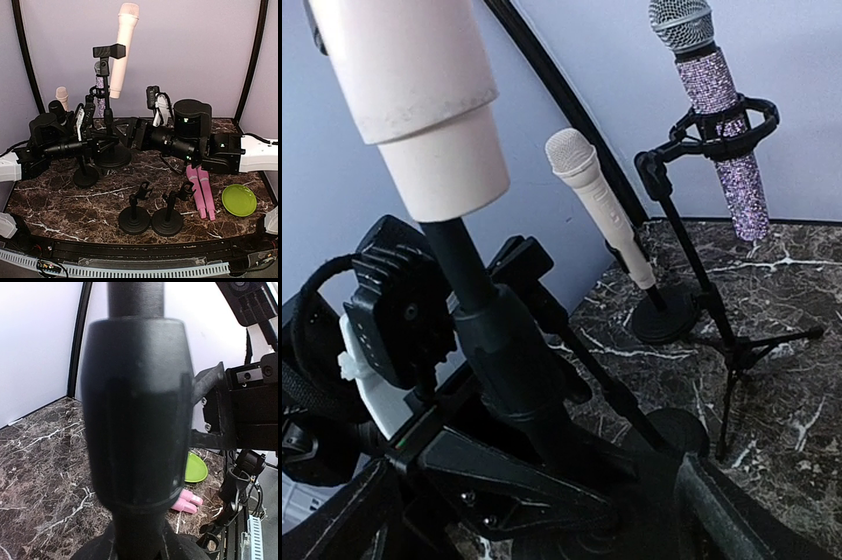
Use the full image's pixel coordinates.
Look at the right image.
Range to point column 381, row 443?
192 millimetres
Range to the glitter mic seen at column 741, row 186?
328 millimetres
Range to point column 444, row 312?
156 millimetres
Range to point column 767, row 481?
343 millimetres
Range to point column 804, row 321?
454 millimetres
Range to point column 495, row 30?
655 millimetres
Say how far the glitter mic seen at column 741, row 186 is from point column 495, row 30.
585 millimetres
